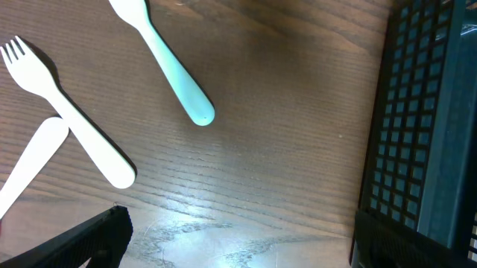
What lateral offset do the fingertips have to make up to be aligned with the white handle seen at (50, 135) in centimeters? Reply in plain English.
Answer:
The off-center distance of the white handle seen at (50, 135) from the gripper centerline is 16.6 cm left.
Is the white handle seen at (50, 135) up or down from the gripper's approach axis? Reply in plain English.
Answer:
In the gripper frame, the vertical direction toward the white handle seen at (50, 135) is down.
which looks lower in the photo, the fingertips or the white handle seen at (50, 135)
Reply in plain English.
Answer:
The fingertips are lower in the photo.
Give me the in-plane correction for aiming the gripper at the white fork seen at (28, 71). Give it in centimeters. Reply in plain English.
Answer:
For a straight-on approach to the white fork seen at (28, 71), shift the end effector 17.9 cm left and 3.1 cm up.
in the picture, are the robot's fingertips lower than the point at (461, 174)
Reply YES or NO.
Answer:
YES.
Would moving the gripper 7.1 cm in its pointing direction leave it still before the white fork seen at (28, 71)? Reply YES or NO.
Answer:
YES
